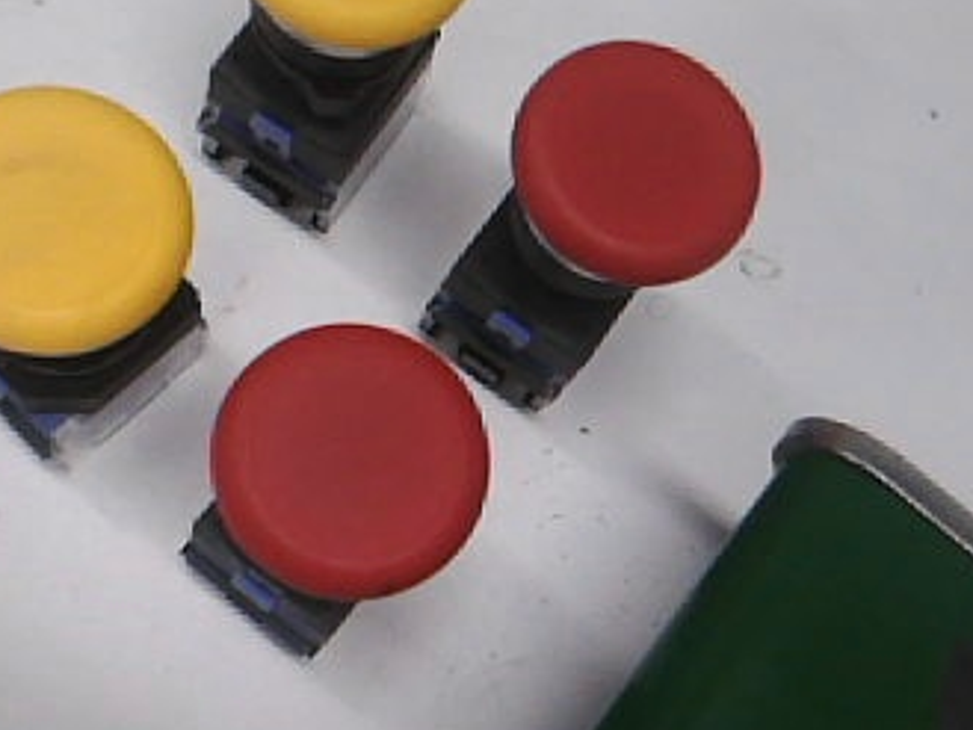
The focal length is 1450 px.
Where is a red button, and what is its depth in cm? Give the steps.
Position in the image: (347, 435)
Opposite edges: (211, 462), (486, 462)
Size in pixels = 486 - 211 = 275 px
Actual size: about 3.7 cm
Distance = focal length * actual size / size in pixels = 1450 * 3.7 / 275 = 19.5 cm
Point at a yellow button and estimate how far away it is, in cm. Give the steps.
Position in the image: (51, 199)
Opposite edges: (51, 87), (51, 353)
Size in pixels = 353 - 87 = 266 px
Actual size: about 3.8 cm
Distance = focal length * actual size / size in pixels = 1450 * 3.8 / 266 = 20.7 cm
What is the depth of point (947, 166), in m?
0.31
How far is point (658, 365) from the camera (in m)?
0.29
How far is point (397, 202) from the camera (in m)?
0.29
